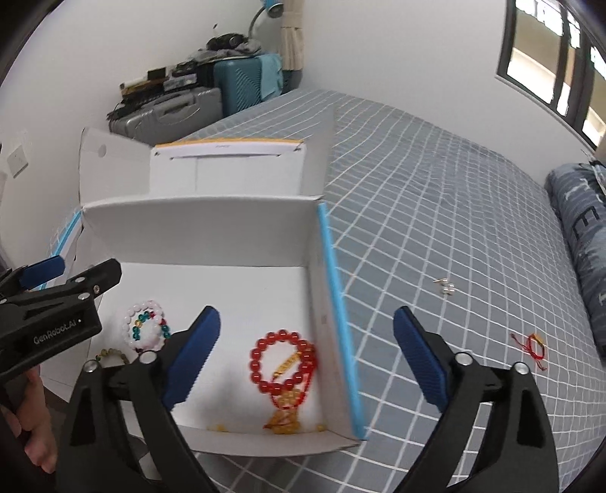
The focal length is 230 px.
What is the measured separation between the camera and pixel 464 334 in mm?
275

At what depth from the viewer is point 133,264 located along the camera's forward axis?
0.961 feet

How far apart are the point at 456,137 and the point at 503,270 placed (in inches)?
28.85

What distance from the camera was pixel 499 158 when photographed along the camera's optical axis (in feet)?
2.455

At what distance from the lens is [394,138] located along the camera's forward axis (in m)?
0.764

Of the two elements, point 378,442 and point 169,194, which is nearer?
point 378,442

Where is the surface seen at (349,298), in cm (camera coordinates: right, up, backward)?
(5.4, -6.9, -30.7)

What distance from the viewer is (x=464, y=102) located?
72.9 centimetres

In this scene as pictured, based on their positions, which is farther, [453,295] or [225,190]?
[225,190]

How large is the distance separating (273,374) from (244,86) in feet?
3.440

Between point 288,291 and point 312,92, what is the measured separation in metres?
1.074

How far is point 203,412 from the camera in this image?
0.187 metres

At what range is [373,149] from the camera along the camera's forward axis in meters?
0.692

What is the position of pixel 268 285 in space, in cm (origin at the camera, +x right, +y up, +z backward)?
(-5.5, -5.1, -30.6)

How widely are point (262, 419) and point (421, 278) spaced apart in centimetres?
30.7

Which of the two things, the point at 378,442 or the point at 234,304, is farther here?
the point at 234,304

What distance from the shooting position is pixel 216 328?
0.103 meters
